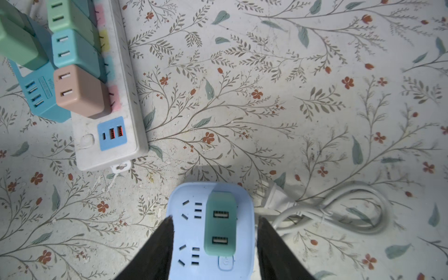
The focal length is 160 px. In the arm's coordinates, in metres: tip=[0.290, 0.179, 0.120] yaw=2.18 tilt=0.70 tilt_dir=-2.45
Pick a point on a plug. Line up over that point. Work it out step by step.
Plug: at (219, 223)
Spot straight below the gripper: (217, 211)
Error right in the picture ≈ 0.001 m
Error up in the picture ≈ -0.008 m
Picture right, in the arm's axes = (cos(yaw), sin(yaw)) = (cos(2.18), sin(2.18)) = (-0.572, 0.820)
Picture up, in the arm's axes = (-sin(yaw), cos(yaw)) = (-0.820, -0.572)
Move = error right × picture right + error up × picture up = 0.001 × (-0.572, 0.820) + (-0.008) × (-0.820, -0.572) = (0.006, 0.005) m
New position = tip + move = (0.290, 0.179) + (0.006, 0.005) = (0.296, 0.184) m
Distance to move = √(0.006² + 0.005²) = 0.008 m
Lined up already (within 0.02 m)? 0.008 < 0.02, so yes
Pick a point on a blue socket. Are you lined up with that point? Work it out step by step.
Blue socket: at (189, 233)
Spot straight below the gripper: (217, 211)
Error right in the picture ≈ -0.032 m
Error up in the picture ≈ -0.028 m
Picture right, in the arm's axes = (cos(yaw), sin(yaw)) = (cos(2.18), sin(2.18)) = (-0.572, 0.820)
Picture up, in the arm's axes = (-sin(yaw), cos(yaw)) = (-0.820, -0.572)
Move = error right × picture right + error up × picture up = -0.032 × (-0.572, 0.820) + (-0.028) × (-0.820, -0.572) = (0.041, -0.010) m
New position = tip + move = (0.290, 0.179) + (0.041, -0.010) = (0.331, 0.169) m
Distance to move = √(0.041² + (-0.010)²) = 0.042 m
Lined up (within 0.02 m)? 0.042 ≥ 0.02, so no
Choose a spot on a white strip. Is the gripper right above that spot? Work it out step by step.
White strip: at (109, 154)
Spot straight below the gripper: (217, 211)
Error right in the picture ≈ -0.130 m
Error up in the picture ≈ 0.051 m
Picture right, in the arm's axes = (cos(yaw), sin(yaw)) = (cos(2.18), sin(2.18)) = (-0.572, 0.820)
Picture up, in the arm's axes = (-sin(yaw), cos(yaw)) = (-0.820, -0.572)
Move = error right × picture right + error up × picture up = -0.130 × (-0.572, 0.820) + 0.051 × (-0.820, -0.572) = (0.033, -0.136) m
New position = tip + move = (0.290, 0.179) + (0.033, -0.136) = (0.323, 0.043) m
Distance to move = √(0.033² + (-0.136)²) = 0.140 m
Lined up (within 0.02 m)? 0.140 ≥ 0.02, so no
